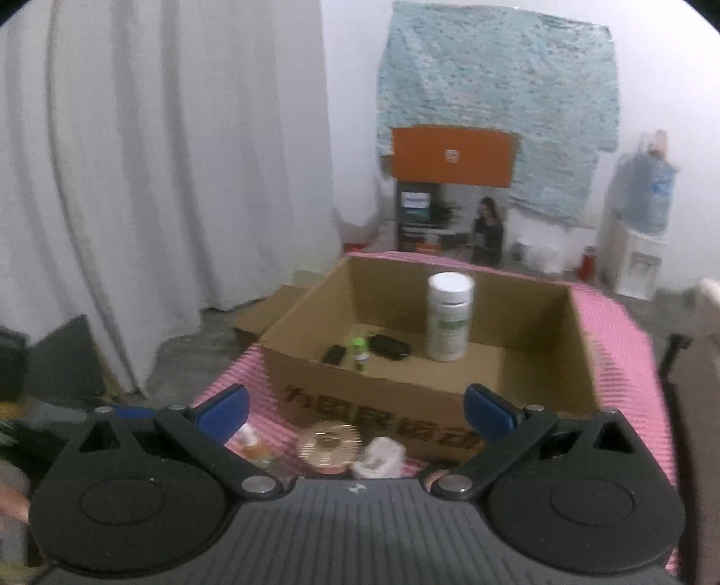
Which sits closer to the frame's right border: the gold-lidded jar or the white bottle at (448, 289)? The white bottle
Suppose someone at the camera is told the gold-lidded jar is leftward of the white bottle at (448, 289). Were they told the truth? Yes
